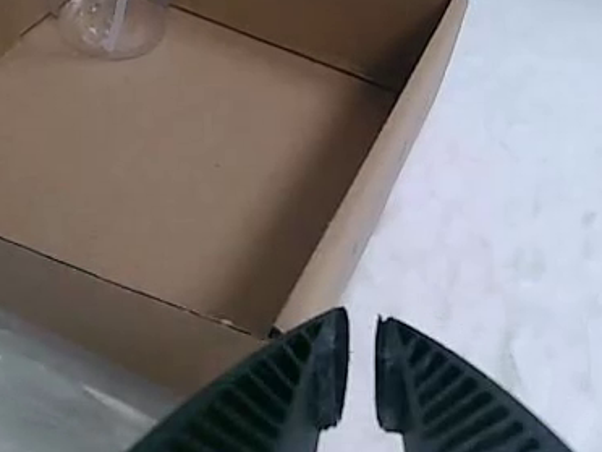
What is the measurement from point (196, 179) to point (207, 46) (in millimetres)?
72

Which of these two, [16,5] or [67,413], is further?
[16,5]

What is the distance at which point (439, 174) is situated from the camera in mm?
270

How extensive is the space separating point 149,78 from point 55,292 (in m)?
0.127

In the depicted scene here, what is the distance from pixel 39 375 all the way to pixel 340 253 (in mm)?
85

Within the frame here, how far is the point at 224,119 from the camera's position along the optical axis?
0.916 ft

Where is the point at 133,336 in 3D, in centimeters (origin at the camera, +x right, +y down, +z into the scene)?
(-4.0, 2.7, 18.3)

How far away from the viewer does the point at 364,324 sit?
224mm

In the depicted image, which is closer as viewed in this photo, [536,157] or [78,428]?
[78,428]

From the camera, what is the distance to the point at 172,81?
11.37 inches

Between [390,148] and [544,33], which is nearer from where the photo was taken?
[390,148]

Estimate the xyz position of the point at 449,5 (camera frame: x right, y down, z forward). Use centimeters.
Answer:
(5.2, -7.8, 25.5)

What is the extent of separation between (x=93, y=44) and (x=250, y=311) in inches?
4.99

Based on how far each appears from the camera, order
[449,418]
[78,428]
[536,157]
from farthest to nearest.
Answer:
[536,157], [78,428], [449,418]

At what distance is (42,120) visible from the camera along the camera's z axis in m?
0.267

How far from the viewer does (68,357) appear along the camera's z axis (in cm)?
19.9

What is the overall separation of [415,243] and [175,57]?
0.406 feet

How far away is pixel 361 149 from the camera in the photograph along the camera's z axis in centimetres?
27.6

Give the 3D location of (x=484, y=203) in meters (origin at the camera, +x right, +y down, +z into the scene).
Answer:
(0.067, -0.008, 0.263)

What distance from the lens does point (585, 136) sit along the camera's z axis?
0.292 meters

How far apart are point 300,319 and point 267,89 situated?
0.147 meters

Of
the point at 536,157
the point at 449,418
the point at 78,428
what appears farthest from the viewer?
the point at 536,157

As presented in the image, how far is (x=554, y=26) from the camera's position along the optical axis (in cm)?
34.3
